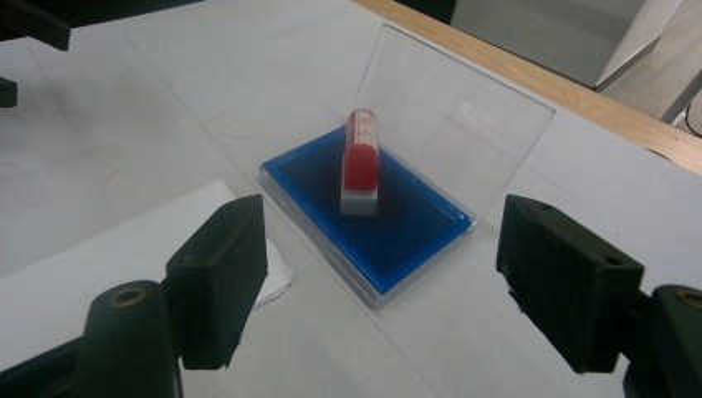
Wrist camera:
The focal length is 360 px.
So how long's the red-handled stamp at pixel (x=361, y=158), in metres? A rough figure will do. 0.07 m
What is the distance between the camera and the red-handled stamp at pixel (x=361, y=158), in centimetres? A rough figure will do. 21 cm
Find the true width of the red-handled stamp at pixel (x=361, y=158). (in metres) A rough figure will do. 0.02 m
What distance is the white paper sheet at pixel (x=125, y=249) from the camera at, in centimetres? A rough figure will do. 23 cm
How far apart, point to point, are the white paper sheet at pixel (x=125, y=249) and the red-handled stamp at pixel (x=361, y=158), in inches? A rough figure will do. 6 in
